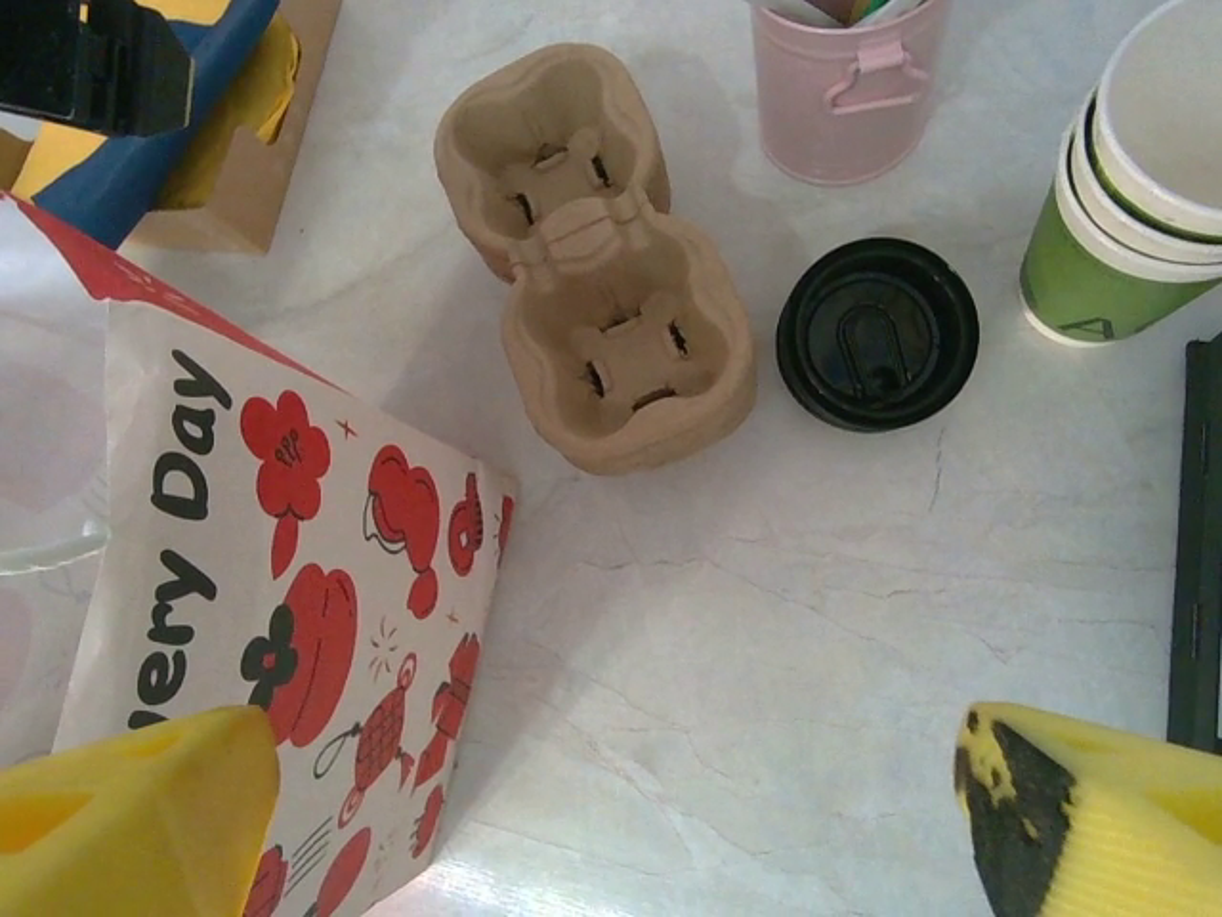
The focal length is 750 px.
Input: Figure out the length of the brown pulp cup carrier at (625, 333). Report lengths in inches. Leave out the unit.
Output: 8.6
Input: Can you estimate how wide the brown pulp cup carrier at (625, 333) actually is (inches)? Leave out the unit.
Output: 3.5
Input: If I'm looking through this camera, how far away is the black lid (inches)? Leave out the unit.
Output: 14.5
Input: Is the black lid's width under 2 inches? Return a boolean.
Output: False
